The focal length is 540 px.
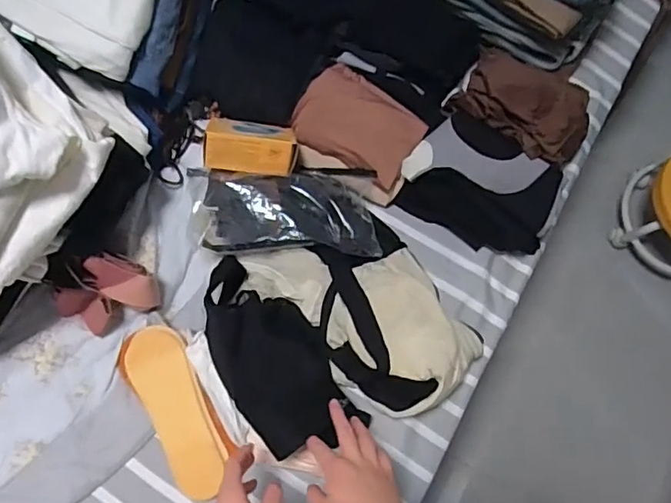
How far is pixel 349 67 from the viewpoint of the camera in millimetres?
760

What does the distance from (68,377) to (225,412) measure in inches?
7.97

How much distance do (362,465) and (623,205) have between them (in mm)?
1045

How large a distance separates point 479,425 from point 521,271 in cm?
60.1

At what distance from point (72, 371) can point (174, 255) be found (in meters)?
0.184

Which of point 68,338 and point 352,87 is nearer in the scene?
point 68,338

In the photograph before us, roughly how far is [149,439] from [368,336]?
0.291m

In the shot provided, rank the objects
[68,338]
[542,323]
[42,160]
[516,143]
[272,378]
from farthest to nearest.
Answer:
[542,323] > [516,143] > [68,338] > [272,378] > [42,160]

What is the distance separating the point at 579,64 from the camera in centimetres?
83.6

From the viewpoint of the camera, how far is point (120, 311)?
67.6 centimetres

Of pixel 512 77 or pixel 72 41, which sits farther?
pixel 512 77

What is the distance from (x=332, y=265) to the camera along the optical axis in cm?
69.9

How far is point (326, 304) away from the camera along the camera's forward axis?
2.260 feet

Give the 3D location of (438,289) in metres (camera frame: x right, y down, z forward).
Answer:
(0.143, 0.053, 0.745)

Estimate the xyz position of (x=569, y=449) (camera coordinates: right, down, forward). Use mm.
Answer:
(489, 415, 1126)

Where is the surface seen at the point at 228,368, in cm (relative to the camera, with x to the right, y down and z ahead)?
(-11.1, 12.2, 56.1)

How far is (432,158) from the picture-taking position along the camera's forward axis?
687mm

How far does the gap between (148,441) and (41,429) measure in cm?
12.1

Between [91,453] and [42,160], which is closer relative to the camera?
[42,160]

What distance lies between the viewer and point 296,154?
731 mm

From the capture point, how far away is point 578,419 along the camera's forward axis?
1144 mm

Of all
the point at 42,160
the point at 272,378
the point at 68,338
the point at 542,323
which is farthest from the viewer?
the point at 542,323

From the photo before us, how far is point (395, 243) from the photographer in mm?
752
